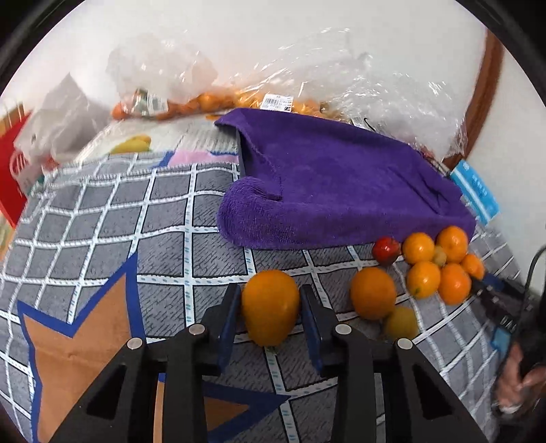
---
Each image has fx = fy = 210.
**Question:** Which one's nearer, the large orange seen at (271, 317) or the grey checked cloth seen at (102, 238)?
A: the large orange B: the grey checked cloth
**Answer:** A: the large orange

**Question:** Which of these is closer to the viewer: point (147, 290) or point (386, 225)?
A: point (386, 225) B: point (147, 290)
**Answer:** B: point (147, 290)

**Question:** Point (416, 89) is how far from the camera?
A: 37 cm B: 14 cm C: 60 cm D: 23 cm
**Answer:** D: 23 cm

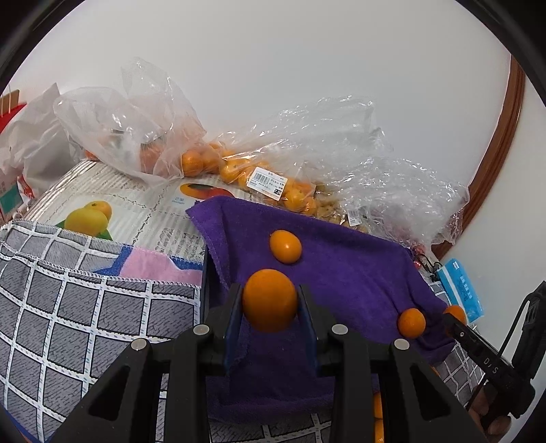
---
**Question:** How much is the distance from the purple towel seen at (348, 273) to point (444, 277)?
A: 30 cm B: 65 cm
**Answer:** A: 30 cm

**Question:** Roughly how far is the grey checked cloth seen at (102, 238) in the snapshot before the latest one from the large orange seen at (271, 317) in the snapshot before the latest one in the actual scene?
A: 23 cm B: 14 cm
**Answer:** B: 14 cm

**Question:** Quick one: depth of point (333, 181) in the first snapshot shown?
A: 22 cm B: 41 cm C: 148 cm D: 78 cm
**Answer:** A: 22 cm

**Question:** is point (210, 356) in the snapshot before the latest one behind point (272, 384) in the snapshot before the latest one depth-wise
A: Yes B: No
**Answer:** B: No

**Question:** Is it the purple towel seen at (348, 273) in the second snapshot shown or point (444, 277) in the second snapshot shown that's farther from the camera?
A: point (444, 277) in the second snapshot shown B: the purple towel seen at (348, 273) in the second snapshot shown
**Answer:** A: point (444, 277) in the second snapshot shown

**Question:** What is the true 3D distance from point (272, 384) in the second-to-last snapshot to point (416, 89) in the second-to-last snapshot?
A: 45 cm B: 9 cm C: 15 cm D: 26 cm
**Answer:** A: 45 cm

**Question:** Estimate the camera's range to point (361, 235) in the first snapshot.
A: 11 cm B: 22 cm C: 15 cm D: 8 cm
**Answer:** C: 15 cm

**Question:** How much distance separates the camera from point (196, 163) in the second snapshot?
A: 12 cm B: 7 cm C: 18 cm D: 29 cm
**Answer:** D: 29 cm

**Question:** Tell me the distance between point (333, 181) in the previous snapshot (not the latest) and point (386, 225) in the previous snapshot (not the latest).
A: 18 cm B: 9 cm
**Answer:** B: 9 cm

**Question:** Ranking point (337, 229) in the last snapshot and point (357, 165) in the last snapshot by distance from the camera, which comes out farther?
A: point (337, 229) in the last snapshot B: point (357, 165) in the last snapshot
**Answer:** B: point (357, 165) in the last snapshot

